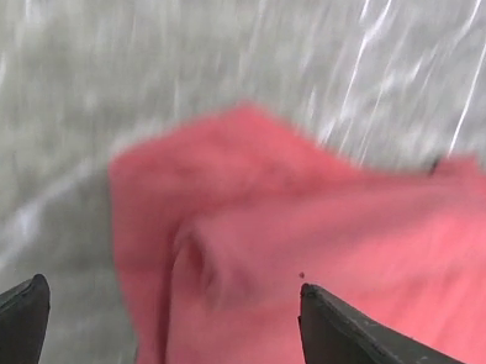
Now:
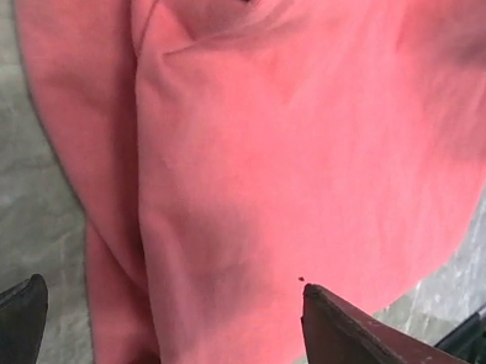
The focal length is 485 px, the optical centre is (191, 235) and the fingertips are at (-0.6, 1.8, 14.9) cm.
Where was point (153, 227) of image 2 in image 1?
[176, 359]
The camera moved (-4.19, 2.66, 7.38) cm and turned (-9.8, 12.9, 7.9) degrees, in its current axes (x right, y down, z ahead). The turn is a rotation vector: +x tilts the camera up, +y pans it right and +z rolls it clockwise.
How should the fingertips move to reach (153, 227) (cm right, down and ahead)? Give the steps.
In image 1: (176, 359)
Lens distortion: small
Corrected for the turn = (176, 359) rotated by (9.8, -12.9, -7.9) degrees = (78, 284)
Parallax in x = 78 - 153 = -75 px
Pixels from centre = 78 - 191 = -113 px
Depth = (focal length × move right - pixels from centre × move ahead) / parallax = (485 × (-4.19) - (-113) × 7.38) / (-75) = (-2032.15 - (-833.94)) / (-75) = -1198.21 / (-75) = 16.0 cm
Right of the camera = (x - centre x) × depth / focal length = (153 - 191) × 16.0 / 485 = -1.3 cm
Down from the camera = (y - centre y) × depth / focal length = (227 - 235) × 16.0 / 485 = -0.3 cm
From the fingertips = (right, down, depth) - fingertips = (-1.3, -0.3, 16.0) - (-0.6, 1.8, 14.9) = (-0.7, -2.1, 1.1) cm
If I closed now, would that point be between the fingertips? no
